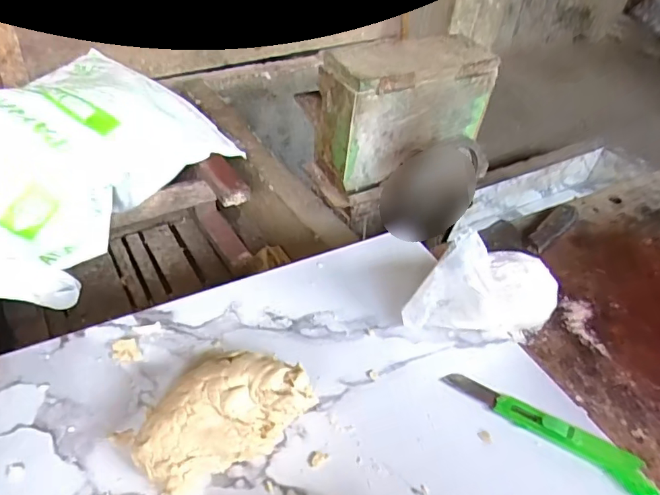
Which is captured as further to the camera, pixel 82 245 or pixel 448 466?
pixel 82 245

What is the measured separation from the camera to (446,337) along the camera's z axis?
55.3 centimetres

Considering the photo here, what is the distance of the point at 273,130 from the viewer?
176.6 cm

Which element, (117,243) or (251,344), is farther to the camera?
(117,243)

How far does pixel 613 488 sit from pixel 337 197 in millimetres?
697

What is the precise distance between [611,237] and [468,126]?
46.0cm

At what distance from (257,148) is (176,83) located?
0.391 meters

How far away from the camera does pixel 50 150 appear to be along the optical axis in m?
0.837

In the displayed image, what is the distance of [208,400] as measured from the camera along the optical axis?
41.3cm

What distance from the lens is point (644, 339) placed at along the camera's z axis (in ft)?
1.897

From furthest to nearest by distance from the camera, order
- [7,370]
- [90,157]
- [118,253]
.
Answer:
1. [118,253]
2. [90,157]
3. [7,370]

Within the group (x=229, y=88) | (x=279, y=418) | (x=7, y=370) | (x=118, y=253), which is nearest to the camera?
(x=279, y=418)

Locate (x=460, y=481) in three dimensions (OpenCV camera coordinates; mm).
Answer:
(112, 200, 434)

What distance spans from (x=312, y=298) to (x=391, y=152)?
20.73 inches

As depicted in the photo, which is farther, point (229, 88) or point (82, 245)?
point (229, 88)

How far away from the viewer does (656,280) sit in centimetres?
66.2

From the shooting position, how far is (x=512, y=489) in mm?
432

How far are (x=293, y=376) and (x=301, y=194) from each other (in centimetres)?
69.5

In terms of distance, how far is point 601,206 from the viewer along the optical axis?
0.779m

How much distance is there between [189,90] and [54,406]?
1080 millimetres

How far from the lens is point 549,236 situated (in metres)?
0.682

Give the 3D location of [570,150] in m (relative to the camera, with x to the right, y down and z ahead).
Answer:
(1.068, -0.430, 2.258)

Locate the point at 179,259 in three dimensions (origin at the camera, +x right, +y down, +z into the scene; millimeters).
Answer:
(-342, 27, 1154)
